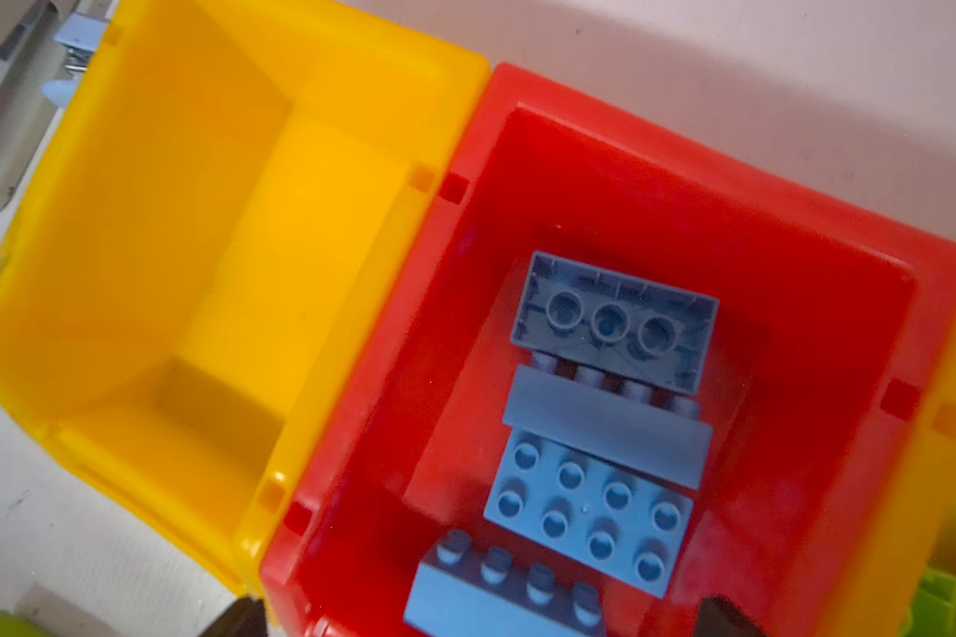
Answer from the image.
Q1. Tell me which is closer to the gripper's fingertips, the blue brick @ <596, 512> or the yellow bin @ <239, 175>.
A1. blue brick

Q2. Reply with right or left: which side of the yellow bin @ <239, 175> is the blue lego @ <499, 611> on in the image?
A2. right

